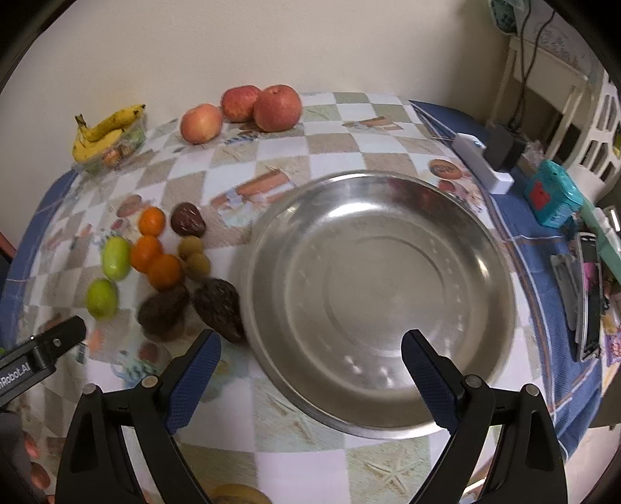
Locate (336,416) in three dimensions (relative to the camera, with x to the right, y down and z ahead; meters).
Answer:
(0.016, 0.090, 0.122)

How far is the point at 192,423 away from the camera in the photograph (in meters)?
0.144

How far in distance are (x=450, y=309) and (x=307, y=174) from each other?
0.208 m

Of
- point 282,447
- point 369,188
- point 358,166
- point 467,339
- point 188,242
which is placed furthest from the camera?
point 358,166

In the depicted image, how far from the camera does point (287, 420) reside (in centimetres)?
14.9

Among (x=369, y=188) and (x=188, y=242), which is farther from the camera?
(x=369, y=188)

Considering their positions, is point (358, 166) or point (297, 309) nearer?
point (297, 309)

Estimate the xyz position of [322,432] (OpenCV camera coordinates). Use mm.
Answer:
(10, 122, 143)

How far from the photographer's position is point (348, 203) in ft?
0.775

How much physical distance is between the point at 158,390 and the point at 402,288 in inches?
7.56

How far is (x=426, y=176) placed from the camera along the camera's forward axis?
255 millimetres

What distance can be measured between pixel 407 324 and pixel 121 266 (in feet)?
0.936

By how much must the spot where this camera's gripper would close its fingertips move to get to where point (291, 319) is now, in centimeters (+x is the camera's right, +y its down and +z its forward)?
(-1.5, 0.6, 5.8)

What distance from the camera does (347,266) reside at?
0.209 m

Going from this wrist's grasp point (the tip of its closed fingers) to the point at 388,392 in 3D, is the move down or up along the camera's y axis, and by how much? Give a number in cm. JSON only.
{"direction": "down", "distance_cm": 5.9}

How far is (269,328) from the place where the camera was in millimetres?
166

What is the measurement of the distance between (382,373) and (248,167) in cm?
26.8

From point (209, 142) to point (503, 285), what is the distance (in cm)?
43.4

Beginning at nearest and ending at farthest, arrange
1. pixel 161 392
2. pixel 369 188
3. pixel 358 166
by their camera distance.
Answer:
1. pixel 161 392
2. pixel 369 188
3. pixel 358 166

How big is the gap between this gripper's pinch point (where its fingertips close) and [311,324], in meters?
0.057

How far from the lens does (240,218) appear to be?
240 mm

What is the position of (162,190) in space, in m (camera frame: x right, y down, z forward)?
(-0.202, -0.105, 0.271)

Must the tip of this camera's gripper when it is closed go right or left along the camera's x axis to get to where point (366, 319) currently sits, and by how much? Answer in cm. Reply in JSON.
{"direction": "right", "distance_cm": 4.5}

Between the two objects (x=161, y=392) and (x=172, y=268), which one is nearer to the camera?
(x=161, y=392)

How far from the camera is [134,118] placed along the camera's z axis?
300mm

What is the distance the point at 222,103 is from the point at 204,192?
0.200 metres

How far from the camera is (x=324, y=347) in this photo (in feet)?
0.581
